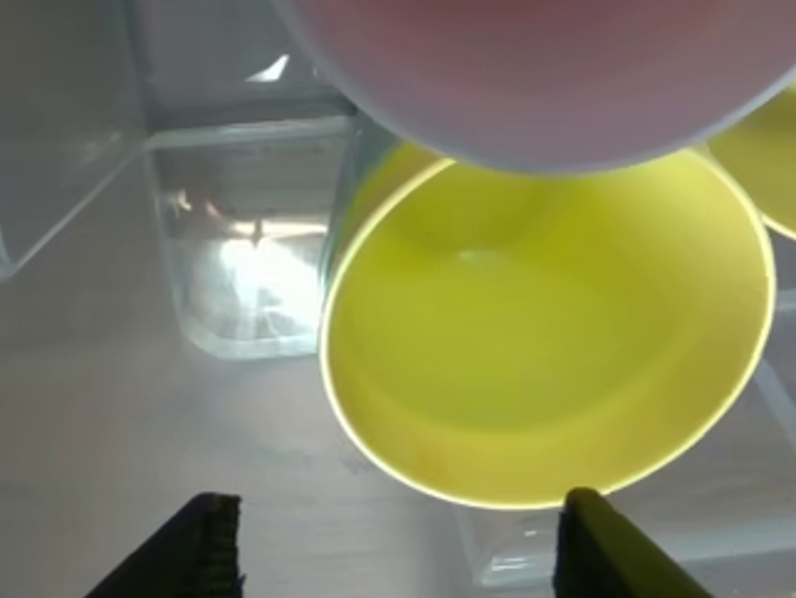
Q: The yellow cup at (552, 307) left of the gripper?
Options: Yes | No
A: No
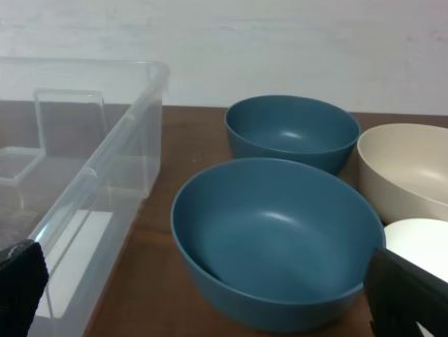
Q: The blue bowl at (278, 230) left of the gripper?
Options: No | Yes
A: No
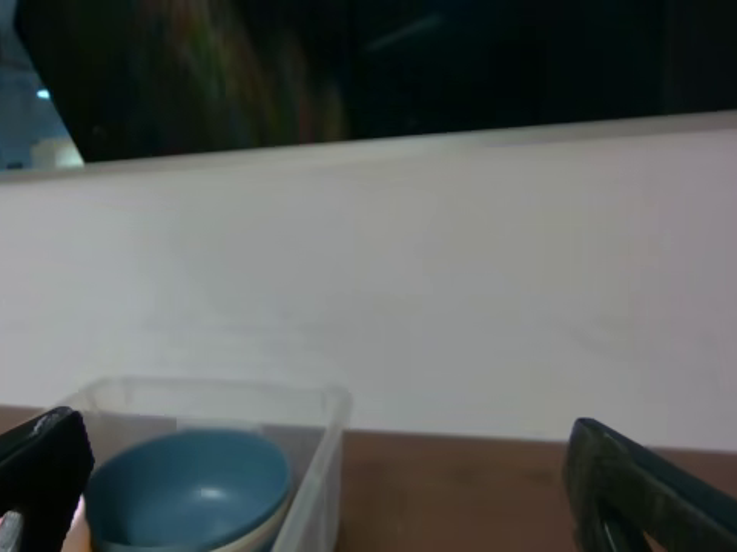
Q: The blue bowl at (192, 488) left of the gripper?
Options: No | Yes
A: Yes
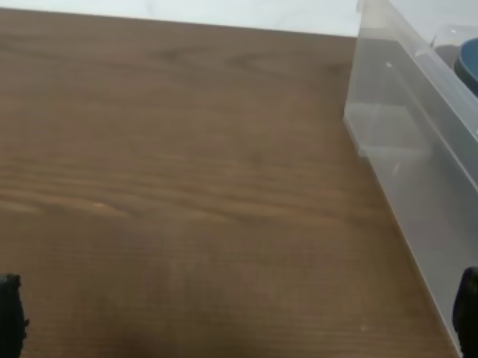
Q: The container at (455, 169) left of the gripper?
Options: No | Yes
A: No
